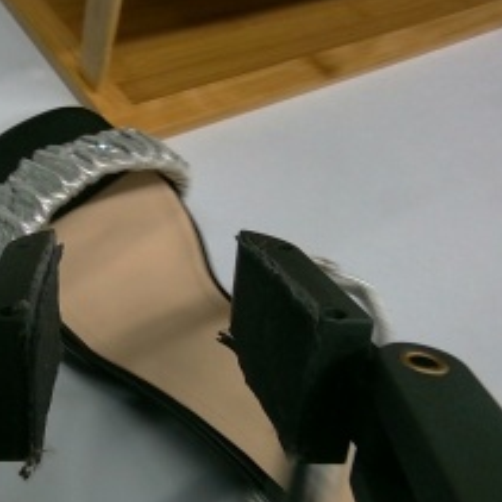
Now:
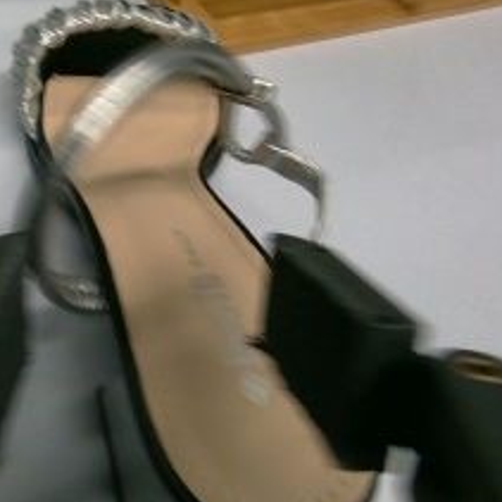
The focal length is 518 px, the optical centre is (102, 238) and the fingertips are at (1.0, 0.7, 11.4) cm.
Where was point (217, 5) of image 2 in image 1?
[136, 85]
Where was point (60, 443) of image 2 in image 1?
out of view
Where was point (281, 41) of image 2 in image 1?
[202, 120]
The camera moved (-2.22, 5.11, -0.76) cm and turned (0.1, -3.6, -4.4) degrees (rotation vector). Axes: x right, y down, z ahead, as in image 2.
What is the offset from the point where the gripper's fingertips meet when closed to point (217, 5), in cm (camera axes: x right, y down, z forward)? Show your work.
In image 1: (136, 85)
Lens distortion: small
Corrected for the turn = (136, 85) rotated by (-0.1, 3.6, 4.4) degrees = (181, 89)
Shift in y = 89 - 5 = 84 px
Pixels from centre = 89 - 238 = -149 px
Depth = (focal length * move down - pixels from centre * move ahead) / shift = (518 * 5.11 - (-149) * (-0.76)) / 84 = (2646.98 - 113.24) / 84 = 2533.74 / 84 = 30.2 cm
Right of the camera = (x - centre x) * depth / focal length = (217 - 102) * 30.2 / 518 = 6.7 cm
Down from the camera = (y - centre y) * depth / focal length = (5 - 238) * 30.2 / 518 = -13.6 cm
Offset = (right, down, depth) - fingertips = (6.7, -13.6, 30.2) - (1.0, 0.7, 11.4) = (5.7, -14.3, 18.8) cm
If I closed now, would that point be between the fingertips? no
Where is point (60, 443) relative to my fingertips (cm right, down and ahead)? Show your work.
In image 1: out of view, so can't triangulate
Depth ~ 16.1 cm
Right of the camera = (x - centre x) * depth / focal length = (60 - 102) * 16.1 / 518 = -1.3 cm
Down from the camera = (y - centre y) * depth / focal length = (443 - 238) * 16.1 / 518 = 6.4 cm
Offset = (right, down, depth) - fingertips = (-1.3, 6.4, 16.1) - (1.0, 0.7, 11.4) = (-2.3, 5.7, 4.7) cm
If I closed now, would that point be between the fingertips? no
